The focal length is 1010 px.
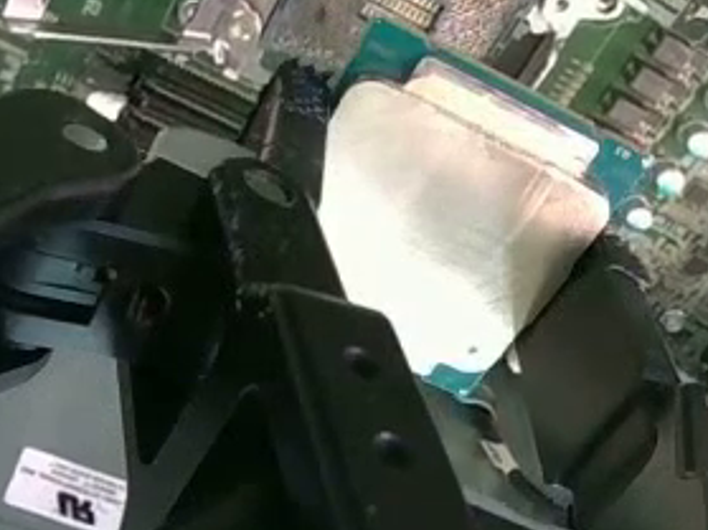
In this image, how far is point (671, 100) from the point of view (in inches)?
10.97

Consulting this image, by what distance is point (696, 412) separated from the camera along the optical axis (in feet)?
0.380

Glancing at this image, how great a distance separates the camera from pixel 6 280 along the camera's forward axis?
10.0 centimetres

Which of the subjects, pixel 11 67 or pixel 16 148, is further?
pixel 11 67

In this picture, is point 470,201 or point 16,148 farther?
point 470,201

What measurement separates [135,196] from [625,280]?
70 mm

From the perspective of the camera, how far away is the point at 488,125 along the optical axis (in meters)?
0.137

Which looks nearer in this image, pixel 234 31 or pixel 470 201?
pixel 470 201

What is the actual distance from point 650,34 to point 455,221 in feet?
0.496

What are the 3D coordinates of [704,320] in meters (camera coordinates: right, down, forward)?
(0.114, 0.018, 0.324)

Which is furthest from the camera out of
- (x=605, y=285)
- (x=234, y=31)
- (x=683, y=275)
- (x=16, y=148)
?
(x=683, y=275)

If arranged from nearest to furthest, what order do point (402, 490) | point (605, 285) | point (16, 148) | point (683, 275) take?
point (402, 490) < point (16, 148) < point (605, 285) < point (683, 275)

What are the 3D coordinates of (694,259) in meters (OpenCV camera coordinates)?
(0.106, -0.002, 0.310)

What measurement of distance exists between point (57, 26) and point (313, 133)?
6.68 inches

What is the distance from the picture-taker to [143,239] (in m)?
0.102

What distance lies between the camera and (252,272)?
95 millimetres

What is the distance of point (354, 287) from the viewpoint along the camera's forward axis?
0.151 meters

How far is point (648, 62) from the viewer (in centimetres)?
27.1

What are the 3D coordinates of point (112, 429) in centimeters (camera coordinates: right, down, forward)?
(-5.7, 3.9, 23.9)

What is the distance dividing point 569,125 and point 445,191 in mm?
19

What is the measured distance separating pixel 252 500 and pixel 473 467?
23.1 centimetres

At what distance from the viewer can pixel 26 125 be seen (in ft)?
0.325

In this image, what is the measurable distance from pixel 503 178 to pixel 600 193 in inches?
0.55
